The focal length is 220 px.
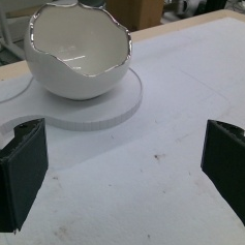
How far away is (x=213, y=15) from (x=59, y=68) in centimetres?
62.2

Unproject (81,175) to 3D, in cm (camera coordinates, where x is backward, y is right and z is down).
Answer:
(-23.0, -4.3, 5.5)

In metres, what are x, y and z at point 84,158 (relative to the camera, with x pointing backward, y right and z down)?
(-0.246, -0.043, 0.040)

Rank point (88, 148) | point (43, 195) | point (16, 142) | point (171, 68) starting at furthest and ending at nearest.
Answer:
point (171, 68) > point (88, 148) > point (43, 195) > point (16, 142)

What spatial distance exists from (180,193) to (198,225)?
0.032m

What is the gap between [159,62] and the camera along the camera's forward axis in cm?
42.3

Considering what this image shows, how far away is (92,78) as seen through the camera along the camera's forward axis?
0.815 feet

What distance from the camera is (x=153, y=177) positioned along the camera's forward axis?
23.8 cm

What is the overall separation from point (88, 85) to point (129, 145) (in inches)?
3.36

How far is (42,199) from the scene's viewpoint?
206mm

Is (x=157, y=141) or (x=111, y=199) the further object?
(x=157, y=141)

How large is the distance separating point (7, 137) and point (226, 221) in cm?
24.6

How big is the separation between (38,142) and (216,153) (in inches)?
2.89

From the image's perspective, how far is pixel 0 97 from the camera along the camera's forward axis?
29.3 cm

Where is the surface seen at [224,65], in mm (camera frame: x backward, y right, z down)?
(-435, 190, -106)

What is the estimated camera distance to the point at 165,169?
9.69 inches

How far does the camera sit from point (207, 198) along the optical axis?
0.743ft

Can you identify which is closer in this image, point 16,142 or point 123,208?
point 16,142

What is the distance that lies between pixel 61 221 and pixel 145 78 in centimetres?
26.3

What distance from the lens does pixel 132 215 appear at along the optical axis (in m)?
0.205

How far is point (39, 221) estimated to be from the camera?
0.191 meters

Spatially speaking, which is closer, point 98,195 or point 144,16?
point 98,195

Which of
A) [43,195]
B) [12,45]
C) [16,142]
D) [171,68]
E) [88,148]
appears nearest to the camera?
[16,142]
